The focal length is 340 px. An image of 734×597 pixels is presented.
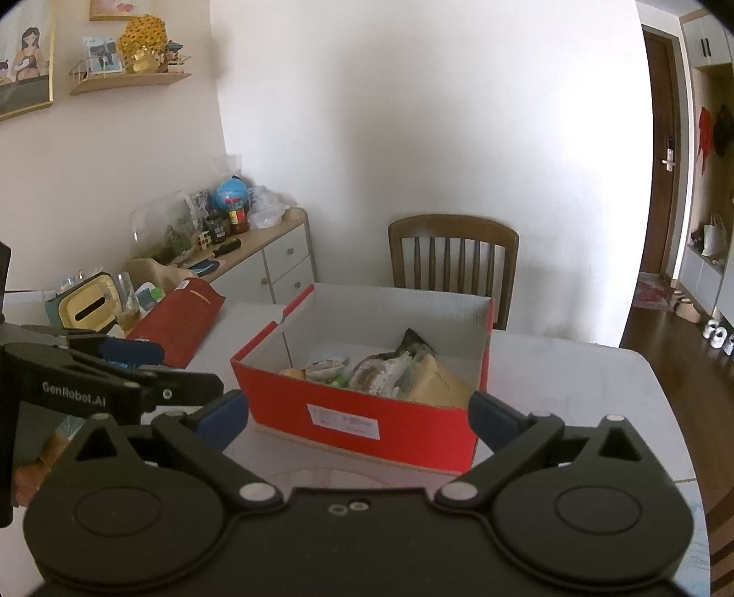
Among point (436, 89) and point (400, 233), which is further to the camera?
point (400, 233)

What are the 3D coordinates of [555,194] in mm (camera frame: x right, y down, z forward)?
(637, -385, 928)

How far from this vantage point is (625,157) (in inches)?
29.93

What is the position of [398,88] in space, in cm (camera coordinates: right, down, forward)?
(12.8, -73.1, 93.5)

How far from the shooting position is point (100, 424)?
6.7cm

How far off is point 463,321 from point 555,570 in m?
0.446

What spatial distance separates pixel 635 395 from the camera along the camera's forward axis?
0.363m

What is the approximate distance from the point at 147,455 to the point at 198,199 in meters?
1.268

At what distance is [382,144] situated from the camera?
1.059 meters

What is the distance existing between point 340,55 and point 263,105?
0.363m

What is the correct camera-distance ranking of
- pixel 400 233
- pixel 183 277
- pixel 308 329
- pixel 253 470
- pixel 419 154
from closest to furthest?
pixel 253 470, pixel 308 329, pixel 183 277, pixel 419 154, pixel 400 233

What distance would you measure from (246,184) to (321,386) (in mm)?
1236

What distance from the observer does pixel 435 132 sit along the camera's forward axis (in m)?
0.976

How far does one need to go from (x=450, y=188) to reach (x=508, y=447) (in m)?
1.116

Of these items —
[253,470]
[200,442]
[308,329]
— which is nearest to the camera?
[200,442]

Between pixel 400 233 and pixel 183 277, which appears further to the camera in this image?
pixel 400 233

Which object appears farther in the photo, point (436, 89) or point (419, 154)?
point (419, 154)

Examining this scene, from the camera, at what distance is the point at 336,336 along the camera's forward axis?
1.848ft

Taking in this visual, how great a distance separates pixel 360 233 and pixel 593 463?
124.9 cm

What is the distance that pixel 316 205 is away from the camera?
125.9cm

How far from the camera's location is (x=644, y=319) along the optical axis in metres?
1.713

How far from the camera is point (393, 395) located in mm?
372

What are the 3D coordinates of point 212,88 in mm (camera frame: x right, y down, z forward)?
(-605, -925, 1090)
